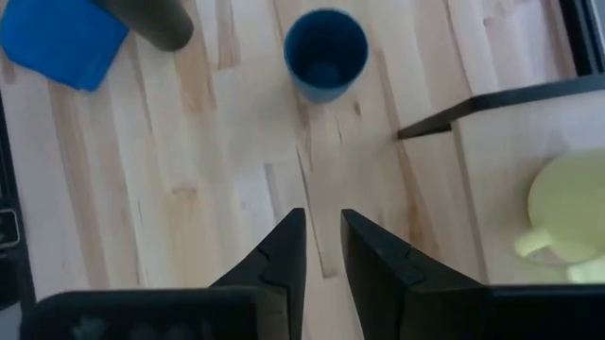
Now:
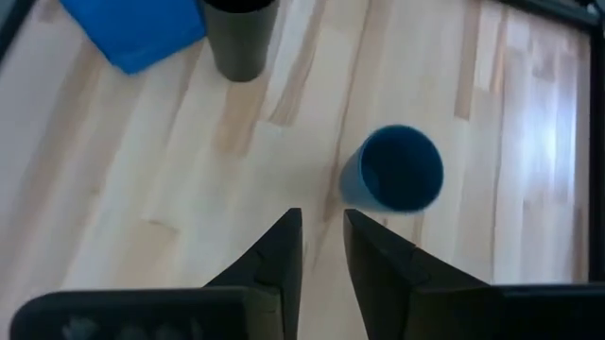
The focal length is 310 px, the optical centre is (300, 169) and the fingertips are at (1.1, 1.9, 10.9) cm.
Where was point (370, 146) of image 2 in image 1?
[298, 43]
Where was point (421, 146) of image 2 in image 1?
[334, 18]
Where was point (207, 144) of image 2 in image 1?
[182, 112]
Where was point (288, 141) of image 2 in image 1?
[244, 76]
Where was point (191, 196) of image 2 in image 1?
[192, 159]
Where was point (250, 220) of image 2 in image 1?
[246, 155]
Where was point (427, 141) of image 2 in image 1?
[335, 12]
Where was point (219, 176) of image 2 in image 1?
[204, 132]
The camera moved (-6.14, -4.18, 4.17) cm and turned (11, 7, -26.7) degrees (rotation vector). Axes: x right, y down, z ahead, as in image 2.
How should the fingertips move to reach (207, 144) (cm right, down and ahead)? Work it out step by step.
Same point in image 1: (182, 112)
Lens distortion: small
Corrected for the turn = (182, 112) rotated by (-11, -7, 26.7) degrees = (168, 113)
Parallax in x = 168 - 207 = -39 px
Pixels from centre = 168 - 300 = -132 px
Depth = (focal length × move right - pixels from centre × move ahead) / parallax = (310 × (-6.14) - (-132) × 4.17) / (-39) = (-1903.4 - (-550.44)) / (-39) = -1352.96 / (-39) = 34.7 cm
Right of the camera = (x - centre x) × depth / focal length = (207 - 300) × 34.7 / 310 = -10.4 cm
Down from the camera = (y - centre y) × depth / focal length = (144 - 169) × 34.7 / 310 = -2.8 cm
From the fingertips = (right, down, depth) - fingertips = (-10.4, -2.8, 34.7) - (1.1, 1.9, 10.9) = (-11.5, -4.7, 23.8) cm
Would the fingertips close on that exact spot? no
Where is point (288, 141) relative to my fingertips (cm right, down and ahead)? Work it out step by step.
Same point in image 1: (244, 76)
Lens distortion: small
Corrected for the turn = (244, 76) rotated by (-11, -7, 26.7) degrees = (242, 112)
Parallax in x = 242 - 288 = -46 px
Pixels from centre = 242 - 300 = -58 px
Depth = (focal length × move right - pixels from centre × move ahead) / parallax = (310 × (-6.14) - (-58) × 4.17) / (-46) = (-1903.4 - (-241.86)) / (-46) = -1661.54 / (-46) = 36.1 cm
Right of the camera = (x - centre x) × depth / focal length = (288 - 300) × 36.1 / 310 = -1.4 cm
Down from the camera = (y - centre y) × depth / focal length = (141 - 169) × 36.1 / 310 = -3.3 cm
From the fingertips = (right, down, depth) - fingertips = (-1.4, -3.3, 36.1) - (1.1, 1.9, 10.9) = (-2.5, -5.2, 25.2) cm
Would the fingertips close on that exact spot? no
